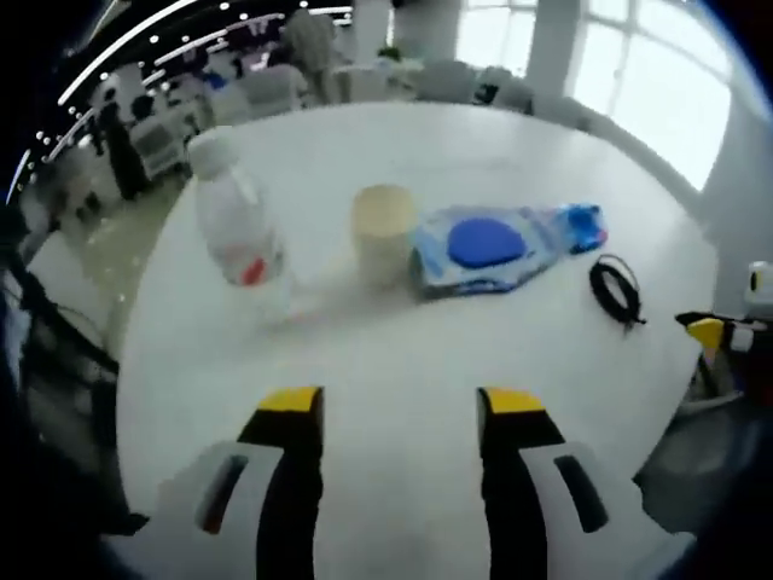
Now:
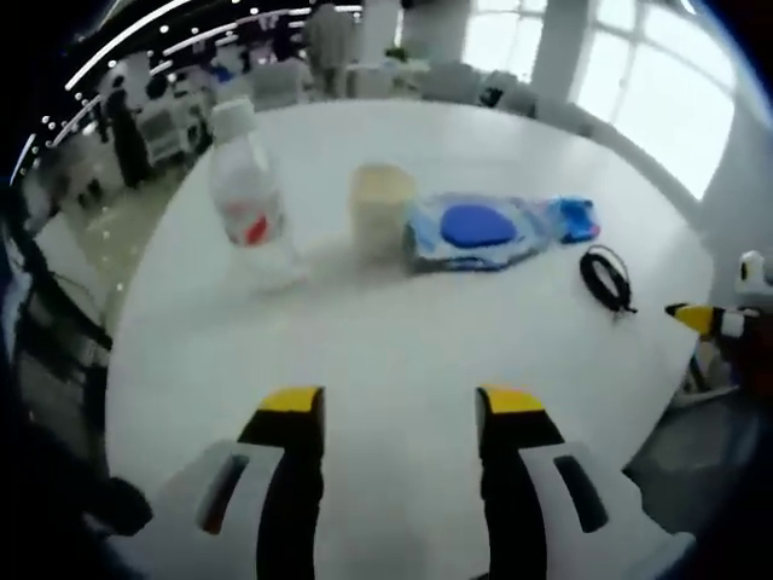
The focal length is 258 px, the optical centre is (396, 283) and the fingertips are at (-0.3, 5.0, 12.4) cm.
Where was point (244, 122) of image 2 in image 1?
[225, 156]
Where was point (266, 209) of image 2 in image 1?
[261, 251]
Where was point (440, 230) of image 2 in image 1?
[447, 250]
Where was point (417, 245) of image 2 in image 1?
[424, 270]
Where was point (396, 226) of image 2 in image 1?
[401, 255]
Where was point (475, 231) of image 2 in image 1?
[483, 249]
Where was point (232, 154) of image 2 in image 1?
[217, 192]
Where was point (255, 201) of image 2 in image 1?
[248, 244]
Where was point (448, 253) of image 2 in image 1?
[458, 277]
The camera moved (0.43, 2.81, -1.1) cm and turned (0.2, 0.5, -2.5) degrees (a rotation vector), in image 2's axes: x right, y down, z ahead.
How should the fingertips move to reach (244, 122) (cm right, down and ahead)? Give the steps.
Same point in image 1: (225, 156)
Lens distortion: too large to triangulate
Estimated depth ≈ 12.3 cm
Right of the camera ≈ -10.1 cm
Down from the camera ≈ -10.6 cm
Offset = (right, down, depth) − fingertips = (-10.1, -10.6, 12.3) − (-0.3, 5.0, 12.4) = (-9.8, -15.6, -0.1) cm
Between the fingers? no
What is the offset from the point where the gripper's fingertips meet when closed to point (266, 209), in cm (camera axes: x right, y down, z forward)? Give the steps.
Same point in image 1: (261, 251)
Lens distortion: too large to triangulate
Estimated depth ≈ 16.8 cm
Right of the camera ≈ -9.7 cm
Down from the camera ≈ -5.5 cm
Offset = (right, down, depth) − fingertips = (-9.7, -5.5, 16.8) − (-0.3, 5.0, 12.4) = (-9.4, -10.5, 4.4) cm
Between the fingers? no
